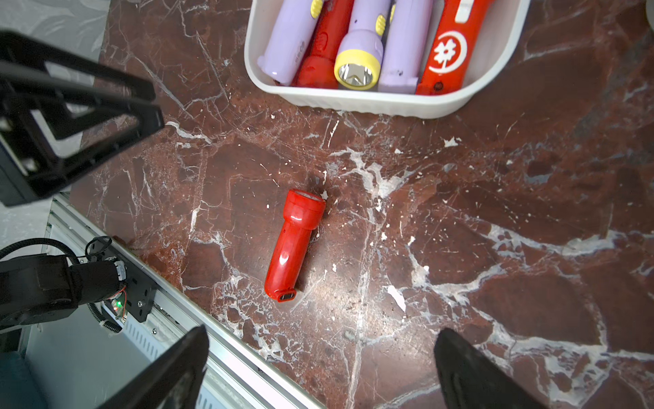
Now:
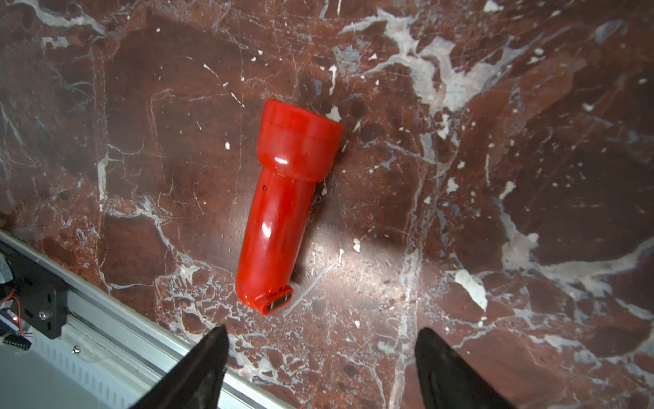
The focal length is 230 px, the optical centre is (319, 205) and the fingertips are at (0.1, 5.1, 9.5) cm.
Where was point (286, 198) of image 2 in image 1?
[296, 238]
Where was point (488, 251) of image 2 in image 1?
[404, 274]
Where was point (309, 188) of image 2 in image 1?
[308, 233]
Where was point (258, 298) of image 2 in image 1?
[276, 291]
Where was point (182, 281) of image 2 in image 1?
[231, 286]
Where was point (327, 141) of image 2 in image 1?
[318, 211]
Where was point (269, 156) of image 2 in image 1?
[288, 216]
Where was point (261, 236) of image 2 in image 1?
[281, 257]
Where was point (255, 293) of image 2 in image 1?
[274, 288]
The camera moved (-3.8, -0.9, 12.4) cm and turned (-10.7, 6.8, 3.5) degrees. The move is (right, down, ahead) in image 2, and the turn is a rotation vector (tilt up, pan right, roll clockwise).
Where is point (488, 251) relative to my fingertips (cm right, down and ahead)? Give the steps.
Match in image 1: (404, 274)
Lens distortion: small
Without the rotation = (404, 274) rotated by (10.7, -6.8, -3.5) degrees = (374, 223)
Shift in x = 374 - 488 = -114 px
Pixels from centre = 374 - 319 = 55 px
Depth = (focal length * move right - pixels from centre * move ahead) / shift = (230 * (-3.8) - 55 * 12.4) / (-114) = (-874 - 682) / (-114) = -1556 / (-114) = 13.6 cm
Right of the camera ≈ 10.0 cm
Down from the camera ≈ 2.5 cm
From the fingertips = (right, down, depth) - fingertips = (10.0, 2.5, 13.6) - (0.1, 5.1, 9.5) = (9.9, -2.6, 4.1) cm
Is that point where the fingertips would close? no
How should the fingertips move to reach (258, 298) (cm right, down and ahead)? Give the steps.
Match in image 1: (276, 291)
Lens distortion: small, but non-square pixels can throw off triangulation
Estimated depth ≈ 14.5 cm
Right of the camera ≈ -3.8 cm
Down from the camera ≈ 5.4 cm
From the fingertips = (right, down, depth) - fingertips = (-3.8, 5.4, 14.5) - (0.1, 5.1, 9.5) = (-3.9, 0.3, 5.0) cm
Is that point where the fingertips would close? no
